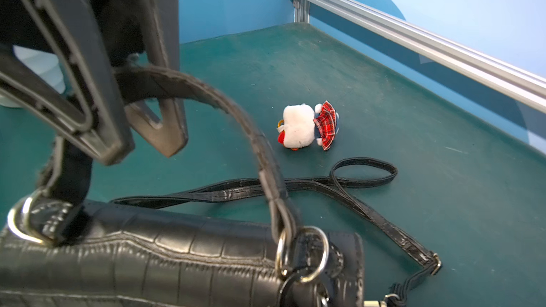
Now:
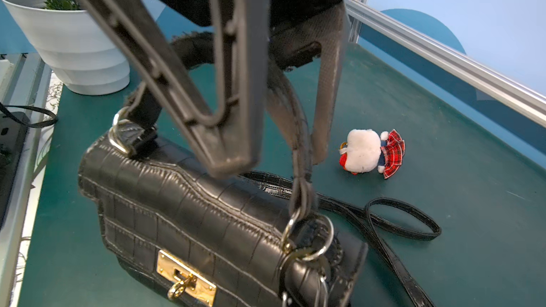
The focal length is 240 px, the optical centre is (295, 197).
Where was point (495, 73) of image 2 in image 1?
[429, 34]
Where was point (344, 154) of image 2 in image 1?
[282, 132]
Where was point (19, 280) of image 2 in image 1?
out of view
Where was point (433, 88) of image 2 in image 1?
[380, 57]
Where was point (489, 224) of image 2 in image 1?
[424, 180]
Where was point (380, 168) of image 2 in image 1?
[318, 140]
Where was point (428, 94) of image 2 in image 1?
[376, 64]
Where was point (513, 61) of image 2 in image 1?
[445, 20]
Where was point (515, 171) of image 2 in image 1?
[455, 127]
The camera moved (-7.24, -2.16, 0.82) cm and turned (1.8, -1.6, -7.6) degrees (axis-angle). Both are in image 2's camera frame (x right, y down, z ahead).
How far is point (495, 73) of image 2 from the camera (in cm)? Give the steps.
Same point in image 1: (429, 34)
Lens distortion: small, but non-square pixels can throw off triangulation
Depth by eye: about 45.4 cm
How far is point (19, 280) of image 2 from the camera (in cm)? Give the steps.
Same point in image 1: out of view, so can't triangulate
Depth by eye: about 21.7 cm
